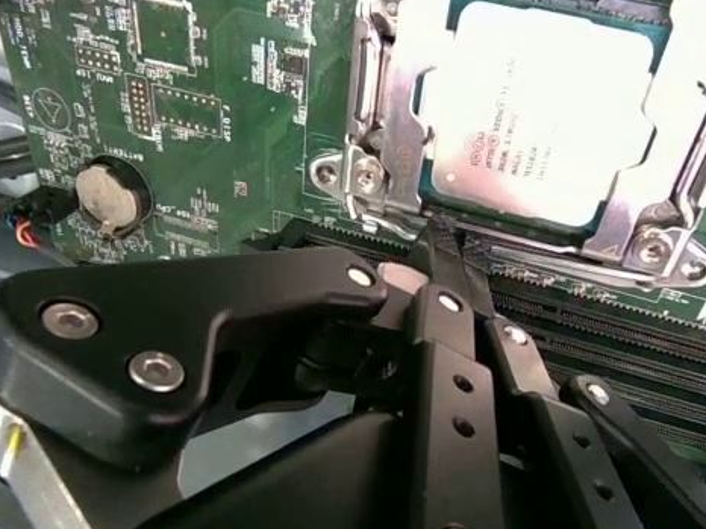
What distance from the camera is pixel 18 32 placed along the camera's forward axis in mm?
170

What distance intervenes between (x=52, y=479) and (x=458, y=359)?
0.190 feet

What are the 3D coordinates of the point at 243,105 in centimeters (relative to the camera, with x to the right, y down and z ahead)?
(-2.8, -4.0, 15.8)

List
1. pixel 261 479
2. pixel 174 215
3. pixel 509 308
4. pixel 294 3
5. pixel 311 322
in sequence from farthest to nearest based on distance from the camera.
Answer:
pixel 174 215 > pixel 509 308 > pixel 294 3 > pixel 311 322 > pixel 261 479

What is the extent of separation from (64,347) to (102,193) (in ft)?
0.403

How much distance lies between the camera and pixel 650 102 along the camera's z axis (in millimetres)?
117

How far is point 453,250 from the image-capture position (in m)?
0.146

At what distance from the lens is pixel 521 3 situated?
0.118 metres

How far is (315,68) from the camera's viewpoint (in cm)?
14.6

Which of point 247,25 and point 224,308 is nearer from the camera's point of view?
point 224,308

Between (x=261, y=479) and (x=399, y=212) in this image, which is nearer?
(x=261, y=479)

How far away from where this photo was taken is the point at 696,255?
134 mm

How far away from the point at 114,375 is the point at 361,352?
0.160ft

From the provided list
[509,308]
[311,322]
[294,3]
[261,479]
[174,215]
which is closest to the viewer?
[261,479]

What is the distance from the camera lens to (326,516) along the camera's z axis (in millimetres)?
67

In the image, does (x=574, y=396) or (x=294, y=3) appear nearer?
(x=574, y=396)

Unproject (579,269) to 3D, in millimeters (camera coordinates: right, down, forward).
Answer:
(56, 1, 146)

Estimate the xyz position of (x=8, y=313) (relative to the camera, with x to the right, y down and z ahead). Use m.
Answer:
(-0.039, 0.006, 0.071)

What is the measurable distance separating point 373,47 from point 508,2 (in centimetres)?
3.0

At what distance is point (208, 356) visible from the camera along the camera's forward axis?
0.078m

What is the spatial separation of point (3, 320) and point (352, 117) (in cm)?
9.2

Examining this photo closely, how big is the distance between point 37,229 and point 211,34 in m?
0.082

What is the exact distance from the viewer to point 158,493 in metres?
0.070
